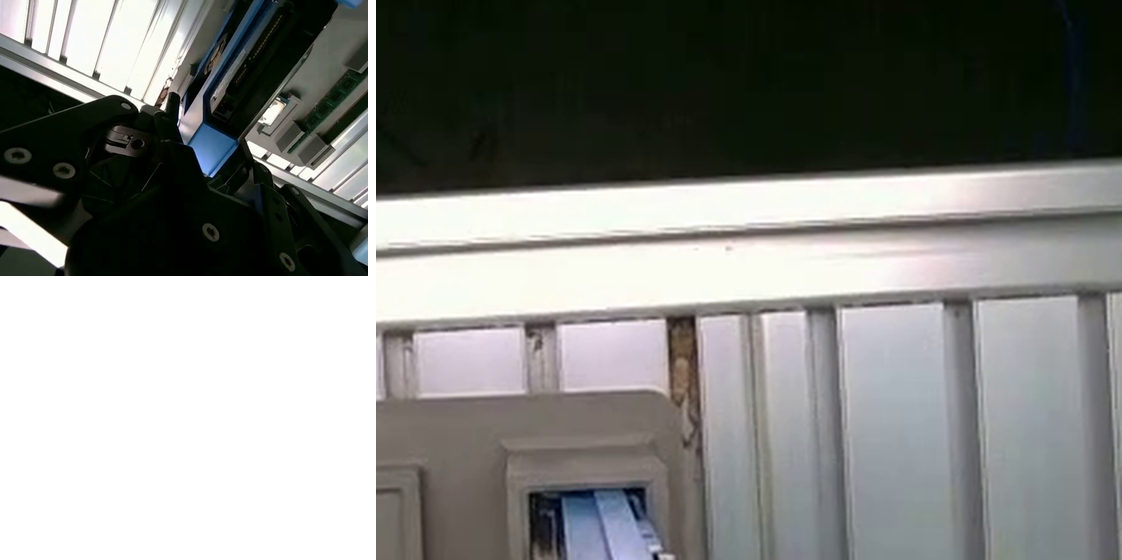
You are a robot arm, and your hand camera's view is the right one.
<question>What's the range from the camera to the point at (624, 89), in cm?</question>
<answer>In this image, the depth of the point at (624, 89) is roughly 109.4 centimeters.</answer>
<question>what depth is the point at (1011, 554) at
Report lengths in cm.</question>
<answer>The camera is separated from the point at (1011, 554) by 29.6 centimeters.</answer>
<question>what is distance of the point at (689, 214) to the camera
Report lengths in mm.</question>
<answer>In this image, the depth of the point at (689, 214) is roughly 278 millimeters.</answer>
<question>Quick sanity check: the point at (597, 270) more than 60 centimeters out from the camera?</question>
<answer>nope</answer>
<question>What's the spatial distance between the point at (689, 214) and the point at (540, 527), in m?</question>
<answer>The segment joining the point at (689, 214) and the point at (540, 527) has a length of 0.099 meters.</answer>
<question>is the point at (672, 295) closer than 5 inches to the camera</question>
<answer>nope</answer>
